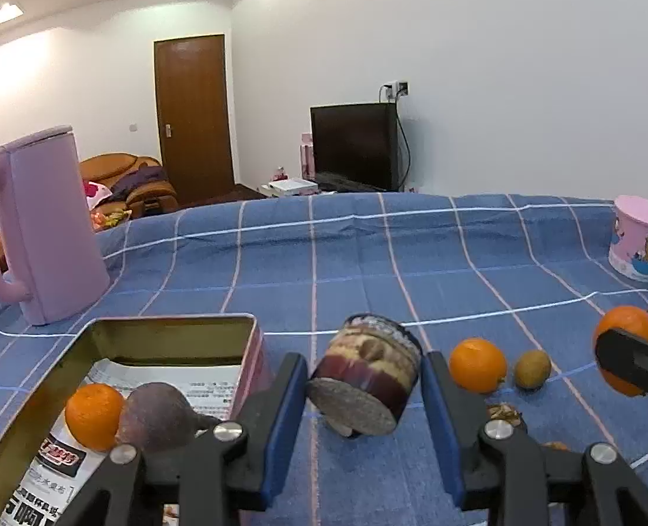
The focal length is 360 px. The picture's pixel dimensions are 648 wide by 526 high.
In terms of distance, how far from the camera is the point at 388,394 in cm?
10.1

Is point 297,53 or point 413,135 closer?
point 413,135

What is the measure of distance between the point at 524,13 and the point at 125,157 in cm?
376.4

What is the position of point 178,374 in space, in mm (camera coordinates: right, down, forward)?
(-113, 84, 250)

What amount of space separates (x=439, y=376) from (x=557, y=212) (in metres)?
0.427

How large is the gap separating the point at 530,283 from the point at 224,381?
31.0 cm

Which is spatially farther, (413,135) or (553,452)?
(413,135)

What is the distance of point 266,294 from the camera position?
1.183 feet

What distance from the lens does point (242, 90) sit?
3650mm

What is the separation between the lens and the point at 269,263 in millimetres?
409

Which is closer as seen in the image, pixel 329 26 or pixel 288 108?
pixel 329 26

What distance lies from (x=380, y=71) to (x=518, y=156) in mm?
924

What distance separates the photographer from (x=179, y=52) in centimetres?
346.2

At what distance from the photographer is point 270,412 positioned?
87 millimetres

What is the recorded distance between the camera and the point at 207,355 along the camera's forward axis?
25.5 centimetres

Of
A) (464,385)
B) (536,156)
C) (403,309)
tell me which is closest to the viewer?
(464,385)

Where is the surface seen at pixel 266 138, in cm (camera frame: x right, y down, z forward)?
(-57.4, -119.8, 332.3)

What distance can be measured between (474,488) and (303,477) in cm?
13.4

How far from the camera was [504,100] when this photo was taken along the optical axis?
111.6 centimetres

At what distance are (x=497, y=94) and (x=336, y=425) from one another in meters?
1.352

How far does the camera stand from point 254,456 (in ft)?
0.236

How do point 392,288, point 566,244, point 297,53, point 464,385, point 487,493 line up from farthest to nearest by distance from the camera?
point 297,53, point 566,244, point 392,288, point 464,385, point 487,493

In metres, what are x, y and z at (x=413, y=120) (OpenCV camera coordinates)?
(0.413, -0.686, 1.590)
